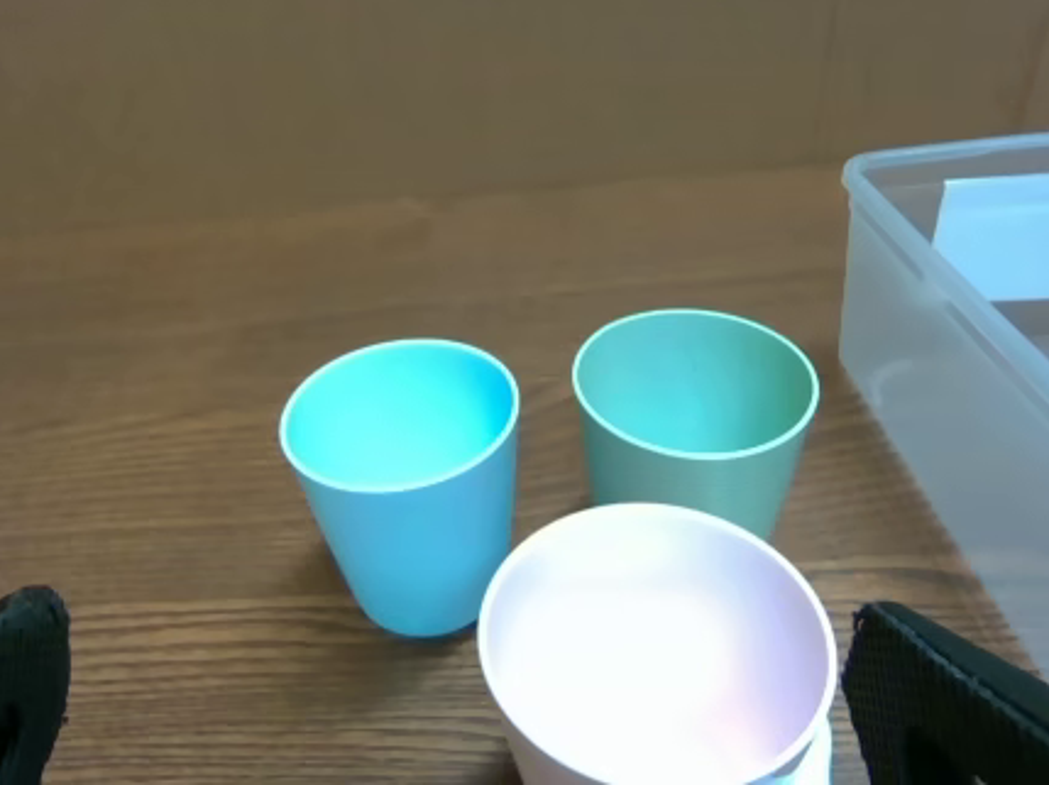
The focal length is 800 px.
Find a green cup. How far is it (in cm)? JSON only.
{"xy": [698, 390], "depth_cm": 29.4}
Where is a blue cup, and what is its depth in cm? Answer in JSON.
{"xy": [399, 416], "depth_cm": 29.0}
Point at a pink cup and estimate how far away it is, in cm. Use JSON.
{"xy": [654, 627], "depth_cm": 21.9}
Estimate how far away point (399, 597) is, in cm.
26.0
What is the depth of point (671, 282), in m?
0.46
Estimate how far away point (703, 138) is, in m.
0.58
